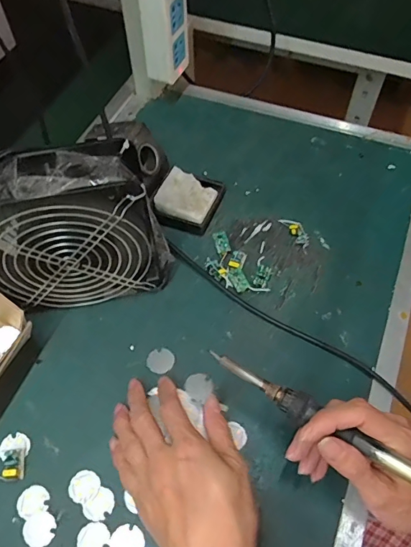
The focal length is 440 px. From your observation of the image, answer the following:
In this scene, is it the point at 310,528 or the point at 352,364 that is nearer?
the point at 310,528

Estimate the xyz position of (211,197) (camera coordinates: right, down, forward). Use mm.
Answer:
(7, -83, 485)

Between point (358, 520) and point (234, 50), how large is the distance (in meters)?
0.701

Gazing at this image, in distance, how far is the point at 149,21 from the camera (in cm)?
50.6

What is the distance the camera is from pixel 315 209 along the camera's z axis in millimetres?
501

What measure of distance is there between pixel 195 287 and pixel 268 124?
262 millimetres

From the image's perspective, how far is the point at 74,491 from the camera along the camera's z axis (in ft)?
1.140

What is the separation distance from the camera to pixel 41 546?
12.89 inches

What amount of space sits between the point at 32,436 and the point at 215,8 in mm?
845

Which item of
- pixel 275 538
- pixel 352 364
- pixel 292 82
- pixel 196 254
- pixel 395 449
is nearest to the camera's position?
pixel 395 449

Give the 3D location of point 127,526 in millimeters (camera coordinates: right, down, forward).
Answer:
(-60, 196, 332)

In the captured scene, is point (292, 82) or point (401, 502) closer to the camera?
point (401, 502)

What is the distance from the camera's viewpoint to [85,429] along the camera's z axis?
376mm

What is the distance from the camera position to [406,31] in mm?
936

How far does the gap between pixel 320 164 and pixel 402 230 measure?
127 mm

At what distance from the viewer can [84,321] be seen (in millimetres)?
433

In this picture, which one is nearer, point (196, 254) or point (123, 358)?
point (123, 358)

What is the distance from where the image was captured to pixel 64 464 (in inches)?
14.16

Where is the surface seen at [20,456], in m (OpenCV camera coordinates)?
(-0.153, 0.151, 0.359)

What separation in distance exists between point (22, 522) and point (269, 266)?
1.026 ft

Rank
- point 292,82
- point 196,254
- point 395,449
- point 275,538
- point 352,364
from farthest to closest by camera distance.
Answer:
point 292,82 → point 196,254 → point 352,364 → point 275,538 → point 395,449

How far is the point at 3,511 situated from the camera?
1.117 feet

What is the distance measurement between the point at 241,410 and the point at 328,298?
0.467 feet
